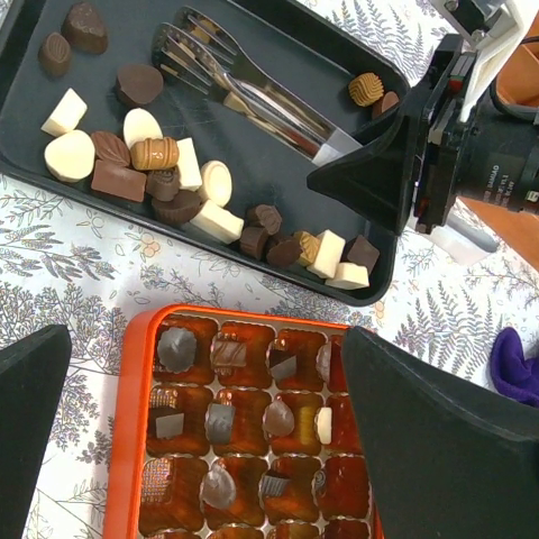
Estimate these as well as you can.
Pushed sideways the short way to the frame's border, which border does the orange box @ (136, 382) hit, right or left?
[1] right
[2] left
[2] left
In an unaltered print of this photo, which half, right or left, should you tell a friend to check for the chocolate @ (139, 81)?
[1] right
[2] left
[2] left
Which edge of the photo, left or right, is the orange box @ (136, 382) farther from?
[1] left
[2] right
[2] right
